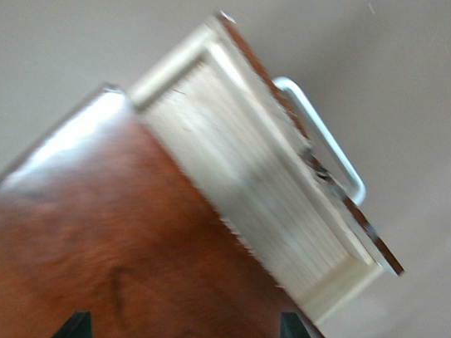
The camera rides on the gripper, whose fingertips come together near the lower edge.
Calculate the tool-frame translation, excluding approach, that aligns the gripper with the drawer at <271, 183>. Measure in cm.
It's 8.5 cm right and 6.7 cm up.

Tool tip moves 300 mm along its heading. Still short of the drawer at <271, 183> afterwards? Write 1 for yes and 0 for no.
0

